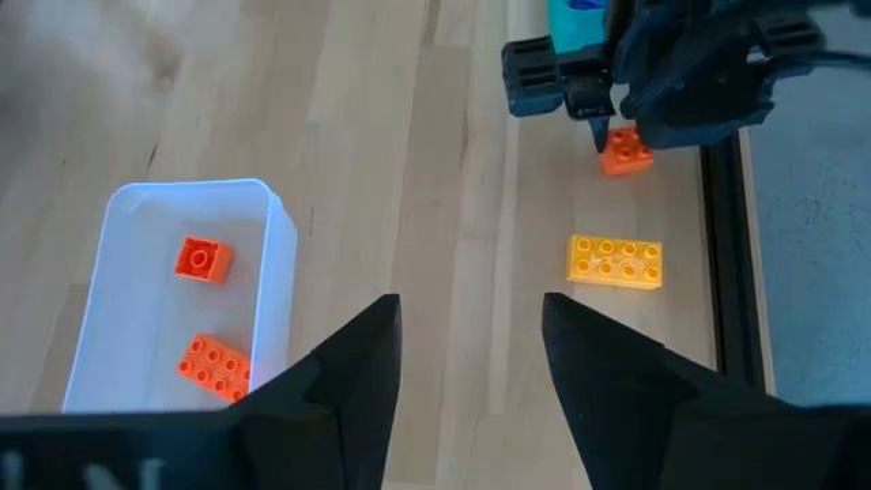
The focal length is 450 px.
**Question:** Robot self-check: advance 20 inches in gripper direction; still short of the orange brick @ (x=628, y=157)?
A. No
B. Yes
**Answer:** A

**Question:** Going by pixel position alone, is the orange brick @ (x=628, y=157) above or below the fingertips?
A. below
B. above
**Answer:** B

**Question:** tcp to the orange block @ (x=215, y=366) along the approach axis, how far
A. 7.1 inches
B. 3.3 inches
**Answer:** A

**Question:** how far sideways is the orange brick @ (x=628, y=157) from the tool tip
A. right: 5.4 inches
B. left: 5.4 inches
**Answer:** A

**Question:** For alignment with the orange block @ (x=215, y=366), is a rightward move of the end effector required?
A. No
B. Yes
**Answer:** A

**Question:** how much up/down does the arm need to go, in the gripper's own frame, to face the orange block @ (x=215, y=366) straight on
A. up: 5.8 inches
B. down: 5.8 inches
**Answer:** B

